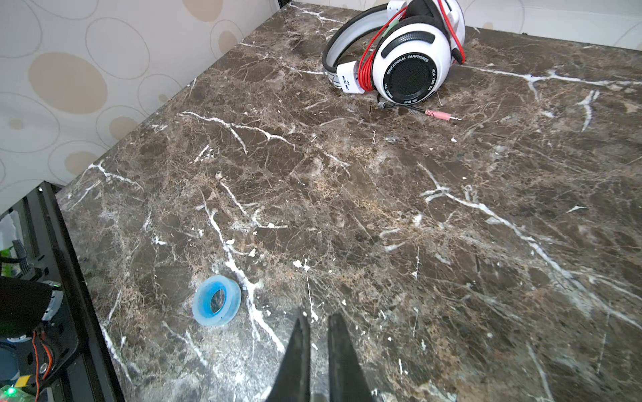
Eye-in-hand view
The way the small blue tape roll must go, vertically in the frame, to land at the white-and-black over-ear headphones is up.
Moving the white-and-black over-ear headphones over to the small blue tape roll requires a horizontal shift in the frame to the left.
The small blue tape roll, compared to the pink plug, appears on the left side in the image.
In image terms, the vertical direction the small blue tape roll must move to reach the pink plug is up.
